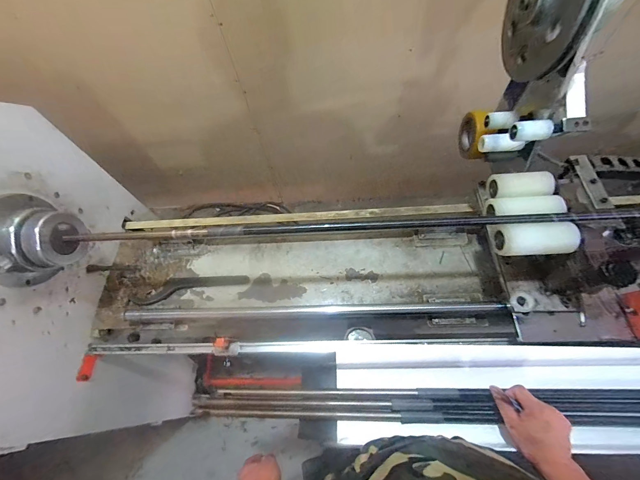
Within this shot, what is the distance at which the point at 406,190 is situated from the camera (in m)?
1.577

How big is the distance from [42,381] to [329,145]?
1339 millimetres

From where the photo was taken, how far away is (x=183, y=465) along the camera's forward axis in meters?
1.209

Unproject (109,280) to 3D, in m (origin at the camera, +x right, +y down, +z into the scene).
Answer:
(-0.600, 0.115, 0.826)

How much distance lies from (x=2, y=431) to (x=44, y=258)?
346 millimetres

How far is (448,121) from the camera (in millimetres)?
1228

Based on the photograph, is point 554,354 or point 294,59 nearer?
point 554,354

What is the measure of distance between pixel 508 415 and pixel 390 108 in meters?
1.169

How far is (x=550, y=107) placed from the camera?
1.895 ft

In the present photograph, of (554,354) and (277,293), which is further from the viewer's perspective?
(277,293)

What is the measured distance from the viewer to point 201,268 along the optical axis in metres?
0.834

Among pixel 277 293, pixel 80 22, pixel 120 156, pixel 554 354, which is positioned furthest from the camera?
pixel 120 156

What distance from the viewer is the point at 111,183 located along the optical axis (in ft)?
2.830

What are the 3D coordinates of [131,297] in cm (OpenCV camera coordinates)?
(-52.5, 16.1, 81.0)

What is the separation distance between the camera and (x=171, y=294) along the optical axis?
31.63 inches

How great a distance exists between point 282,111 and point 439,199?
0.901 meters

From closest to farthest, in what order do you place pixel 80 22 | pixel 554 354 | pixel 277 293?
pixel 554 354
pixel 277 293
pixel 80 22

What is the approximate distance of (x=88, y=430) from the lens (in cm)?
74.1

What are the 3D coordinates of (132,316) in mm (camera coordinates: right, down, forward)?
(-469, 191, 726)

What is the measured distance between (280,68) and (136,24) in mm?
552

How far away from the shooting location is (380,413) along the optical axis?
565mm

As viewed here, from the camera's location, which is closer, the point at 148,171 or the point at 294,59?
the point at 294,59

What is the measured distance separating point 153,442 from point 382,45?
1.850 metres
